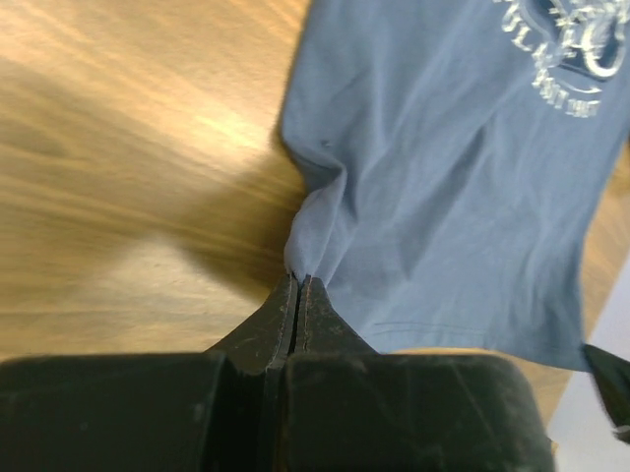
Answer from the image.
Question: I want the one farther from the camera, the point at (x=83, y=204) or the point at (x=513, y=30).
Answer: the point at (x=513, y=30)

Question: What distance is the point at (x=555, y=101) from the camera at? Roughly is fine. Say it as you would aloud.
Answer: three hundred thirty-one millimetres

Question: what's the real distance the point at (x=142, y=240) to the point at (x=601, y=78)
Roughly is fine. Say it as you would aloud.
Answer: four hundred thirty-three millimetres

